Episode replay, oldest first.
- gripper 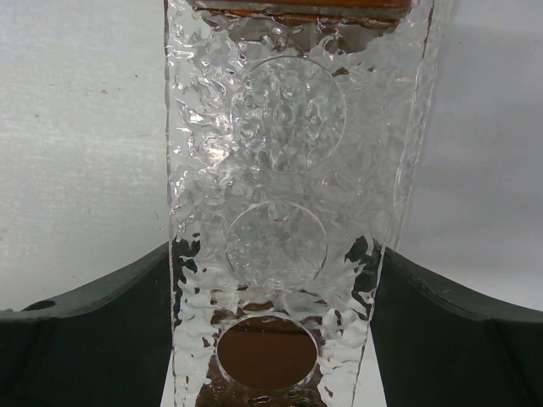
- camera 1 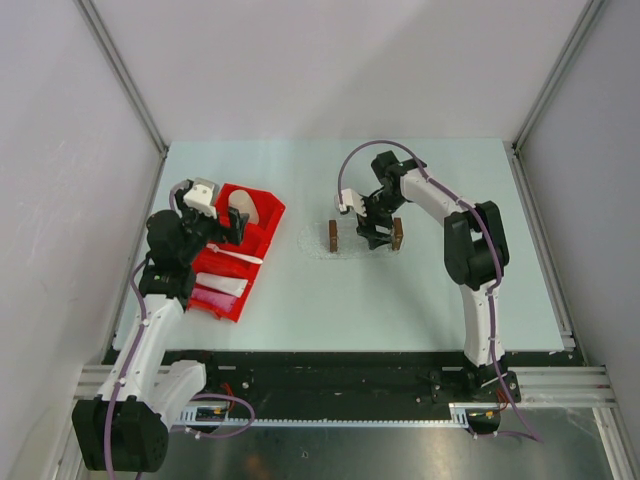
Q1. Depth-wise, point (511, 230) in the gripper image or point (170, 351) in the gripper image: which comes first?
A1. point (170, 351) in the gripper image

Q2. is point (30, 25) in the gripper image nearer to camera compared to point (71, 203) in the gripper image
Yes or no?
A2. Yes.

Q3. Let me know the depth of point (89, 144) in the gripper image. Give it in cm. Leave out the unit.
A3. 17.9

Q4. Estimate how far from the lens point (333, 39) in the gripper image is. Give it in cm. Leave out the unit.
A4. 9.0

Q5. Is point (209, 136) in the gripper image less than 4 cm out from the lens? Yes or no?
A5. No.

